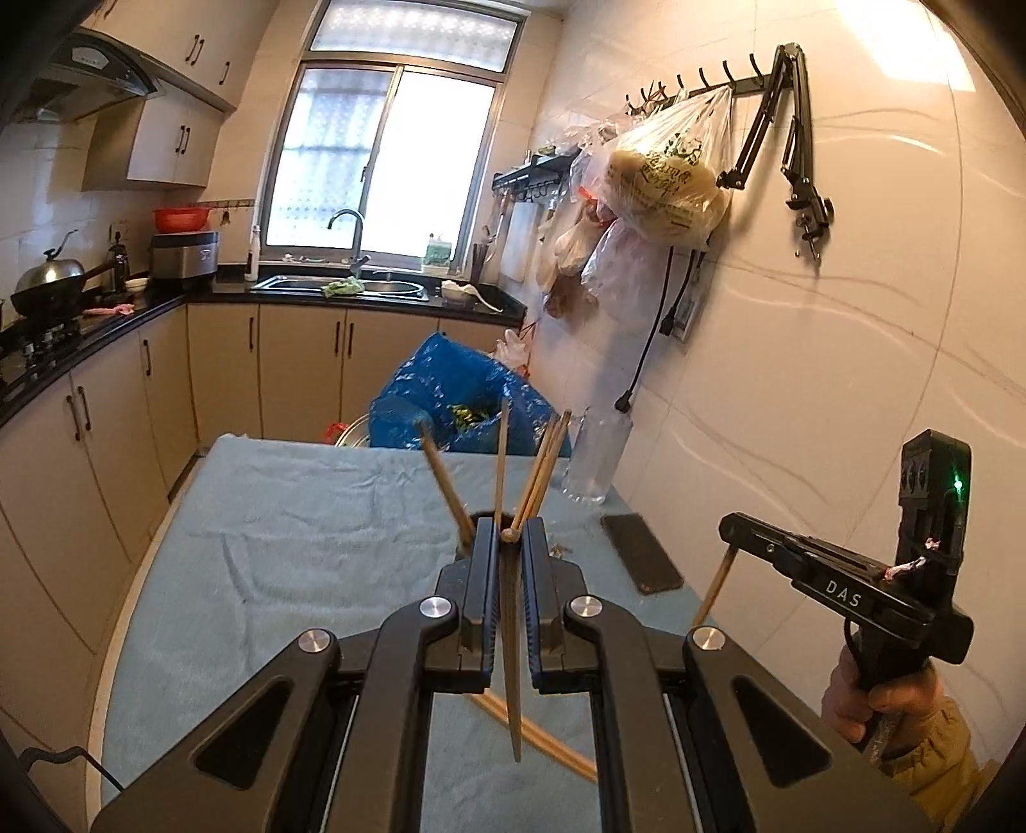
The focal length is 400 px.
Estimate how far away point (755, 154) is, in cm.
44.9
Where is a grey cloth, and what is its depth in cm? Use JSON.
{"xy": [283, 539], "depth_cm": 40.7}
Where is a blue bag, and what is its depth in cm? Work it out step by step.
Position in the image: (447, 374)
Opposite edges: (383, 389), (544, 398)
Size in the image = √((544 - 383)² + (398 - 389)²) = 161 px
Actual size ≈ 38.3 cm
Depth = focal length · actual size / size in the image = 400 · 38.3 / 161 = 95.2 cm
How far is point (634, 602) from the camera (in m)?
0.457
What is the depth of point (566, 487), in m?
0.649
